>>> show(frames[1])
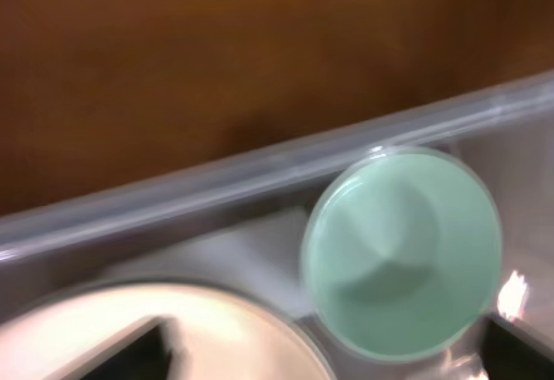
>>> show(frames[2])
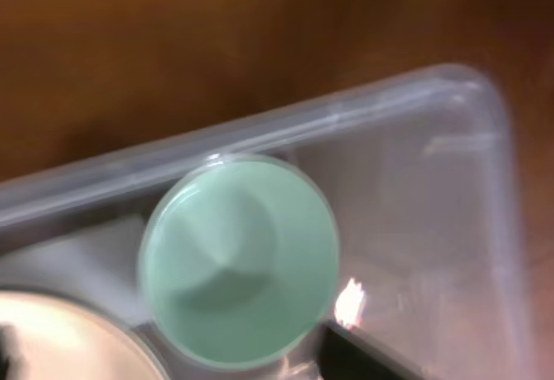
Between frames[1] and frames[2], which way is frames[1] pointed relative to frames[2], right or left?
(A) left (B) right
A
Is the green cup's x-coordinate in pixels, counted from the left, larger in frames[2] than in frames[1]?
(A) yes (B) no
B
